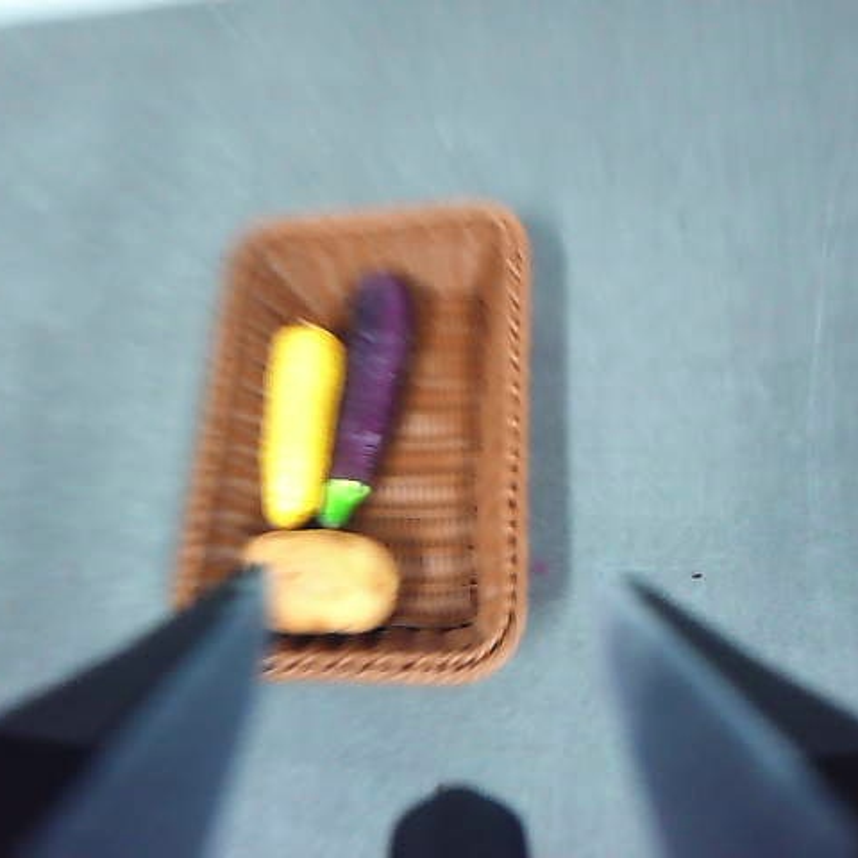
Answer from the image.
Can I get the width of the purple eggplant near (381, 335)? Roughly is fine. Say it as you would aloud.
Three centimetres.
